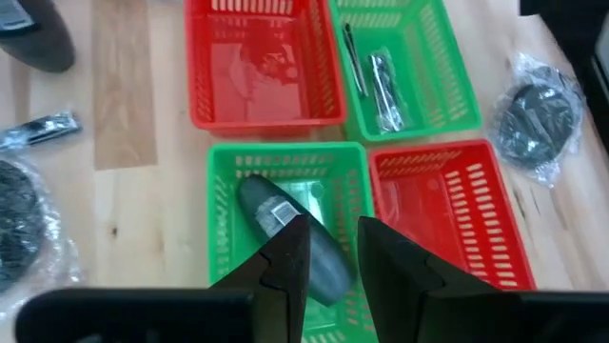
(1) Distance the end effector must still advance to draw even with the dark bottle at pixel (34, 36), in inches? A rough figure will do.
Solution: 5in
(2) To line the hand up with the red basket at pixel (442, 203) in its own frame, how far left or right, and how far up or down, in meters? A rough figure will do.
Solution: right by 0.12m, down by 0.07m
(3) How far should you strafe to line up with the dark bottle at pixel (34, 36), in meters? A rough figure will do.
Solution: left by 0.19m
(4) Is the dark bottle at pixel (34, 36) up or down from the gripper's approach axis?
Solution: up
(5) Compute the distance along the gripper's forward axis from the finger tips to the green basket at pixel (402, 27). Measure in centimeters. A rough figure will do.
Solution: 27cm
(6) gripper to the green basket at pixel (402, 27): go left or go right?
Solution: right
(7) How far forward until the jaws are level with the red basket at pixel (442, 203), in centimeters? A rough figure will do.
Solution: 17cm
